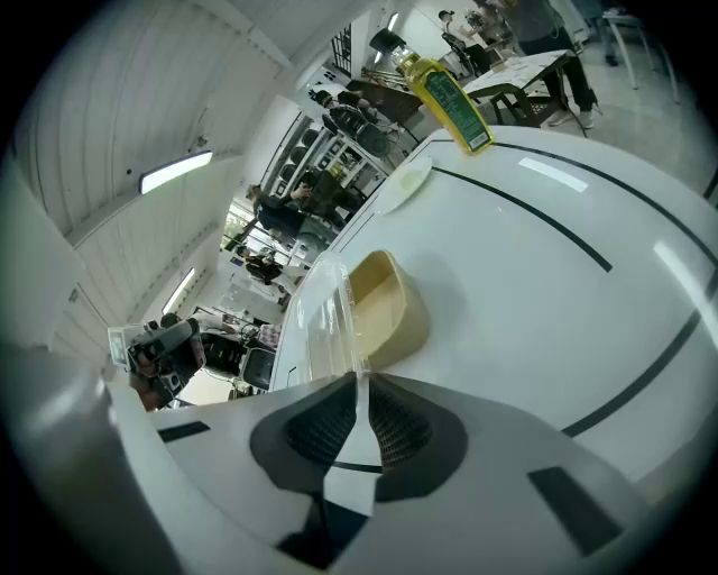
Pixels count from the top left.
Q1. the point at (488, 253) or the point at (245, 380) nearer to camera
A1. point at (488, 253)

Q2. Depth to the point at (226, 185), please. (in centimeters) Round it. Just the number.
A2. 290

Q3. What's the range from the camera to the point at (270, 301) in centimeters? Round it. Just the number.
A3. 521

Q4. Report the depth value at the point at (223, 265). (in centimeters) Round it. Just the number.
A4. 479

Q5. Depth to the point at (287, 355), please. (in centimeters) Round it. Just the number.
A5. 43

